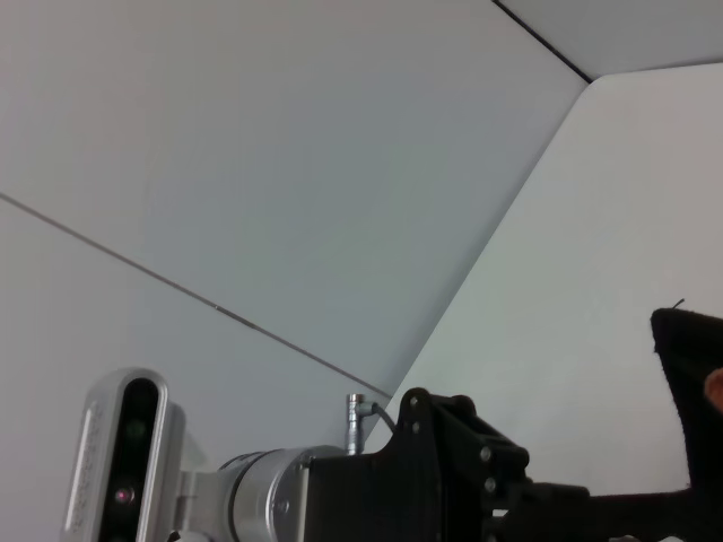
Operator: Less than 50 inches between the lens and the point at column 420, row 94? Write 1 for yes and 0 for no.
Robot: 1
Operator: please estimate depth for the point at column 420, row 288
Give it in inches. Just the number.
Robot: 30.8
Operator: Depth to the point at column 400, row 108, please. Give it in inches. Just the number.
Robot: 29.1
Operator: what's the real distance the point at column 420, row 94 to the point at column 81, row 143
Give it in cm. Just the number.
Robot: 34.7
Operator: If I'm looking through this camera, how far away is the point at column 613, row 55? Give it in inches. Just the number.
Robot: 27.9
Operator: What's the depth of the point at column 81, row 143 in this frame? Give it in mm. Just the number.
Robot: 640
